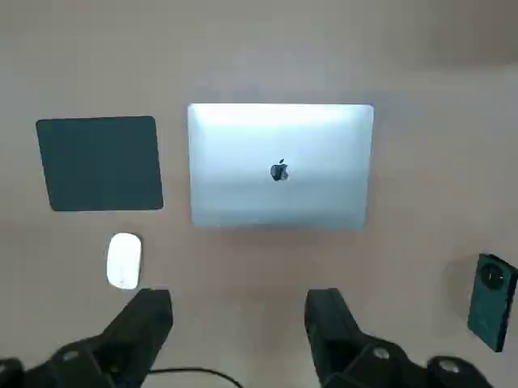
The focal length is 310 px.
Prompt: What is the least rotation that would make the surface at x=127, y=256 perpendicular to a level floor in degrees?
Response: 86 deg

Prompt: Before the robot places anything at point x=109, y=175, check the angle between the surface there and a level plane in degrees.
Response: 0 deg

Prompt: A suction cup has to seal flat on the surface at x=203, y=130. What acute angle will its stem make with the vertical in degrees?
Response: 2 deg

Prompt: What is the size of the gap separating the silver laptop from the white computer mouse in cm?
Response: 9.9 cm

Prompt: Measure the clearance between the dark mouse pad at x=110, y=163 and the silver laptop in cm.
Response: 5.4 cm

